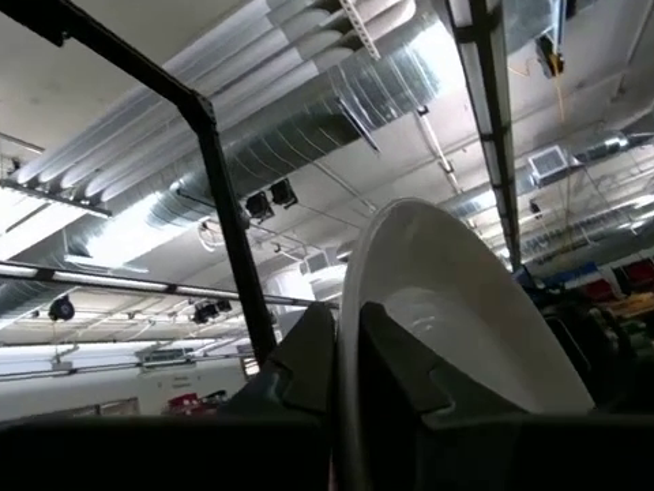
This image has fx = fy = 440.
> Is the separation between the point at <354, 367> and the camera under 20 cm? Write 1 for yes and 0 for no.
1
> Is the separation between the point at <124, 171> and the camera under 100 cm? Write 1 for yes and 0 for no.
0
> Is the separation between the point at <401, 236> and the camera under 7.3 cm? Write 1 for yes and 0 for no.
0
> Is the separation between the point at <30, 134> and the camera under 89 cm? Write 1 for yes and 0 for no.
0
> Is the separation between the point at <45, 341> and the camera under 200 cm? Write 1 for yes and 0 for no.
0
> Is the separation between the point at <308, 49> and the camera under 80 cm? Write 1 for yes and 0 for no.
0
